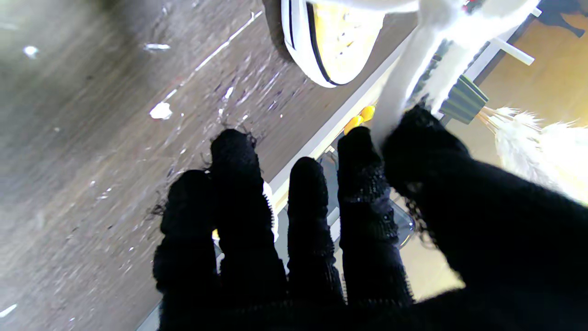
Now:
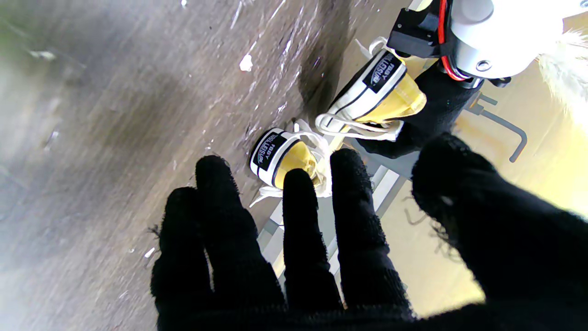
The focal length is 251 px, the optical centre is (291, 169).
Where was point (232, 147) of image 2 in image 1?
[146, 191]
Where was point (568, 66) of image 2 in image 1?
[520, 144]
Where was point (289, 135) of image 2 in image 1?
hidden
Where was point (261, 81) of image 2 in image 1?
[188, 127]
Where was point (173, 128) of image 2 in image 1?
[32, 186]
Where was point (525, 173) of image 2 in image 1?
hidden
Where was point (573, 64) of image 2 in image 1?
[522, 146]
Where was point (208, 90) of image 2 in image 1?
[95, 142]
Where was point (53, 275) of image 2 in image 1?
out of view
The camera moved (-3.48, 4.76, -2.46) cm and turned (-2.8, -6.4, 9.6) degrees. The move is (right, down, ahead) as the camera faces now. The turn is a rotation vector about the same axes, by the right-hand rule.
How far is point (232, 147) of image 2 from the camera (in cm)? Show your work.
Match in image 1: (146, 191)
Lens distortion: small
With the camera's turn undone = (146, 191) rotated by (2.8, 6.4, -9.6) degrees = (186, 198)
Parallax in y = 198 − 147 = 51 px
Pixels from centre = 198 − 169 = 29 px
Depth = (focal length × move down − pixels from centre × move ahead) ÷ parallax = (251 × 4.76 − 29 × (-2.46)) ÷ 51 = (1194.76 − (-71.34)) ÷ 51 = 1266.1 ÷ 51 = 24.8 cm
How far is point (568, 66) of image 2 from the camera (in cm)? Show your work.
Match in image 1: (520, 144)
Lens distortion: too large to triangulate
Estimated depth ≈ 45.0 cm
